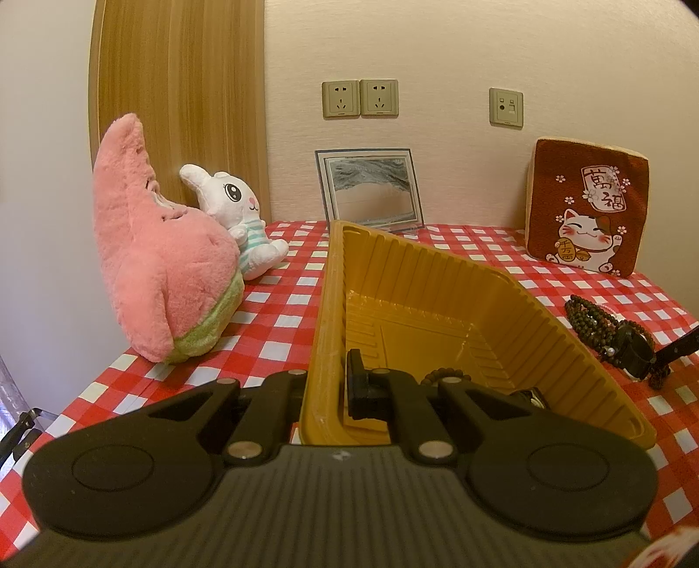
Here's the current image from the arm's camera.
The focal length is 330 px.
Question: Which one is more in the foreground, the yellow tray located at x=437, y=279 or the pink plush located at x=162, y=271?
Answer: the pink plush

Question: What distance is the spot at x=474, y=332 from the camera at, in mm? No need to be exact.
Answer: 314mm

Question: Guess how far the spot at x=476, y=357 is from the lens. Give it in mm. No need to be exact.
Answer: 271mm

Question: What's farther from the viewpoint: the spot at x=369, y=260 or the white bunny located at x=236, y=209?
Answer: the white bunny located at x=236, y=209

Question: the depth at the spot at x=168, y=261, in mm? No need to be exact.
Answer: 235mm

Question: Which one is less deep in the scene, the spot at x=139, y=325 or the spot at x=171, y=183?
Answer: the spot at x=139, y=325

